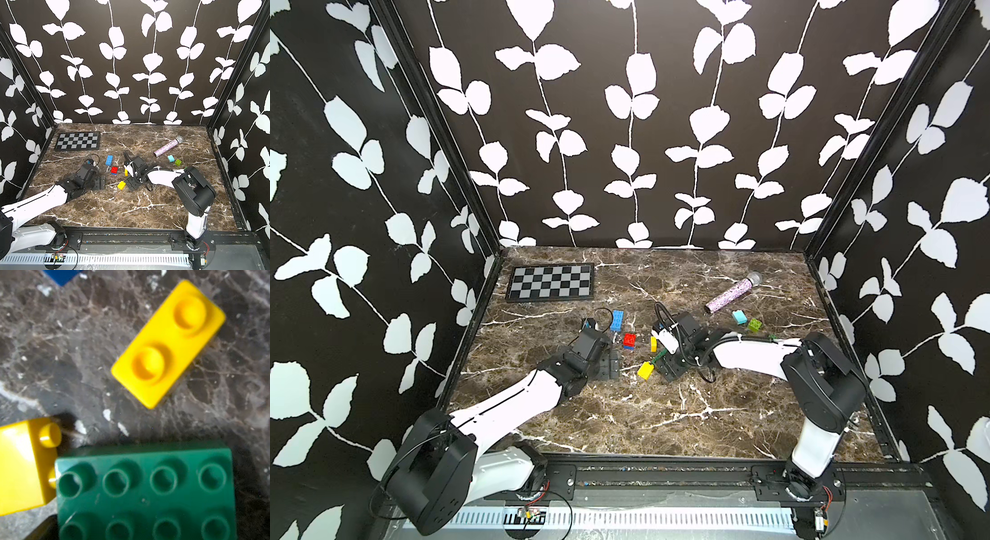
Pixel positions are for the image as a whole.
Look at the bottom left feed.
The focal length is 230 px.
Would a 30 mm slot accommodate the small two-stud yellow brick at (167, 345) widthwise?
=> Yes
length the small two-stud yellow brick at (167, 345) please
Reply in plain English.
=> About 31 mm.
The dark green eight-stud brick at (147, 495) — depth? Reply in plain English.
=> 81 mm.
